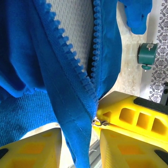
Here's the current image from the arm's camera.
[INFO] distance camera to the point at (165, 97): 15.3 centimeters
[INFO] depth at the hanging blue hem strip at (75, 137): 8.9 centimeters
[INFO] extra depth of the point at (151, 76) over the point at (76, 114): 61.5 centimeters
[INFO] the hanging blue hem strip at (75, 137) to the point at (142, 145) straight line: 4.0 centimeters
